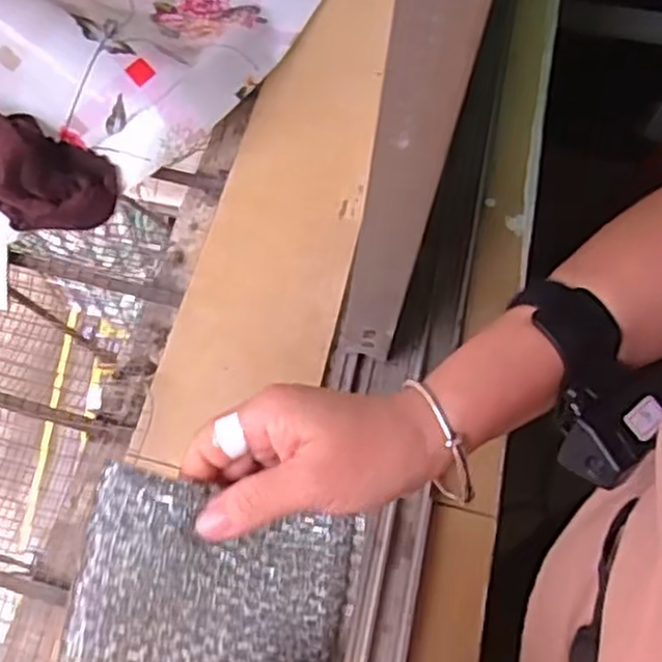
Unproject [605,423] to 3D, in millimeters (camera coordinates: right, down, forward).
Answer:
(126, 42, 369)

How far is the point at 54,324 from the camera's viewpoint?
567 mm

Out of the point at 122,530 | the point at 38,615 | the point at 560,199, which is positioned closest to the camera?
the point at 122,530

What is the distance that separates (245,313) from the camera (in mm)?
557

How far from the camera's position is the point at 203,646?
35.5cm

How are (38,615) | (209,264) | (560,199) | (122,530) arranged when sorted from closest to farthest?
(122,530) < (38,615) < (209,264) < (560,199)

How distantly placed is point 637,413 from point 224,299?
0.295m

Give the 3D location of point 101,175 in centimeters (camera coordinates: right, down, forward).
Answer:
(-18.8, -12.6, 59.0)

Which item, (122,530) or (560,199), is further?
(560,199)

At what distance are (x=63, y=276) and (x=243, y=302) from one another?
14.9cm

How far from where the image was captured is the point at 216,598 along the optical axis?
35.3 cm

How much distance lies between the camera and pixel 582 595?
417 millimetres

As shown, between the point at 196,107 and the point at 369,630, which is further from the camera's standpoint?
the point at 196,107

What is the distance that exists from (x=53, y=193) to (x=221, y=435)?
31.1cm

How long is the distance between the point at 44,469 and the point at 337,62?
419mm

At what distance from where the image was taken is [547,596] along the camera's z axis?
454 millimetres

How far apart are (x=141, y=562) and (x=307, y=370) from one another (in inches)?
8.47

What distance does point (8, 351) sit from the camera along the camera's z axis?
1.842 ft

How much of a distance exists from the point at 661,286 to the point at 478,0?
0.208 meters

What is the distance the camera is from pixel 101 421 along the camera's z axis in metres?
0.539

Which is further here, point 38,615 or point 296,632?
point 38,615

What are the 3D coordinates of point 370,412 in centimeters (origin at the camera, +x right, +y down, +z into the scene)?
(1.7, 3.7, 35.8)

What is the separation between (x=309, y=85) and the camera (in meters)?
0.650
